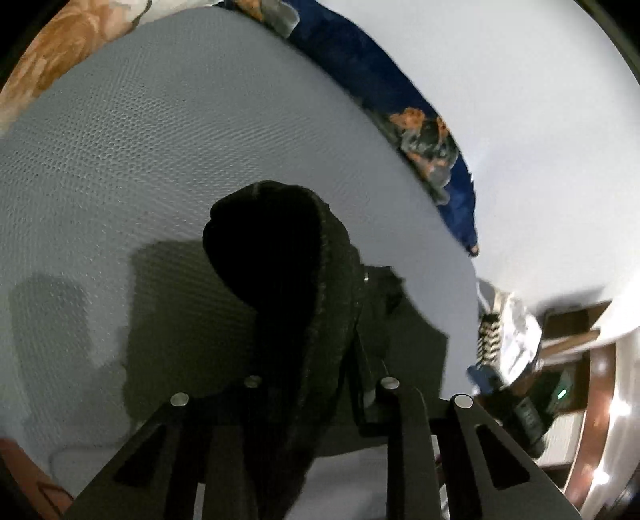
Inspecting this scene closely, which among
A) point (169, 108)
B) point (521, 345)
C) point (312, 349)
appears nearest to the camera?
point (312, 349)

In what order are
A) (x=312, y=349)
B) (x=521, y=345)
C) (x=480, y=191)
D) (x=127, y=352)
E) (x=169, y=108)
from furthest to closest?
1. (x=521, y=345)
2. (x=480, y=191)
3. (x=169, y=108)
4. (x=127, y=352)
5. (x=312, y=349)

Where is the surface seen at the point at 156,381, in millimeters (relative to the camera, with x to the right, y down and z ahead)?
(-105, 71, 120)

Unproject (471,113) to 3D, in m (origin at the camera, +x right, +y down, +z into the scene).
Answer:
(0.347, -0.361, 0.402)

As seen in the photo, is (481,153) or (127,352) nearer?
(127,352)

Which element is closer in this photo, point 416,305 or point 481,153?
point 416,305

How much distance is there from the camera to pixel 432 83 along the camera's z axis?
36.7 centimetres

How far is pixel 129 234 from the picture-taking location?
127 mm

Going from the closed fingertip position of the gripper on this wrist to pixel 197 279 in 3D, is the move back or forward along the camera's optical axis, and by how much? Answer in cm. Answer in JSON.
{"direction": "forward", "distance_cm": 2.8}

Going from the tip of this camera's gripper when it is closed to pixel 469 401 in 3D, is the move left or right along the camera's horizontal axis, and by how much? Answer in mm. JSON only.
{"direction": "right", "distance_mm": 54}

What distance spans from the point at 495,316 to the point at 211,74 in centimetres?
130.0

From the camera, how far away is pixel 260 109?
22.4cm

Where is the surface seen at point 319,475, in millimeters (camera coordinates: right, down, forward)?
(-1, 214, 190)

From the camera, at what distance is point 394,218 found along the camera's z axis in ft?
1.274

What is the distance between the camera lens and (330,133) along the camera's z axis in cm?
30.8

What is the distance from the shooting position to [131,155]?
129mm

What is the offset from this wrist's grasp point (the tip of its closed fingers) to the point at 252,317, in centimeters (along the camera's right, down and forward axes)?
(-5.1, 0.0, 4.6)

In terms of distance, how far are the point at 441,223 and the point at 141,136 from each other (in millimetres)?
649

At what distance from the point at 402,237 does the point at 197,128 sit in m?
0.341

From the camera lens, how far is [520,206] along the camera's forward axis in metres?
0.597

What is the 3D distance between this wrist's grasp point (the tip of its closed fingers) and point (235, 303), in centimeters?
7.4

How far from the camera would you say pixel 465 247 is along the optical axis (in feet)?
2.398

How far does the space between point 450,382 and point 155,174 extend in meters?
0.645

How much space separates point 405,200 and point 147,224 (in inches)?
16.78

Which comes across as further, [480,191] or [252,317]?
[480,191]

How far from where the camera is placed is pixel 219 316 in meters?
0.159

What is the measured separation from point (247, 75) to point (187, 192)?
185 millimetres
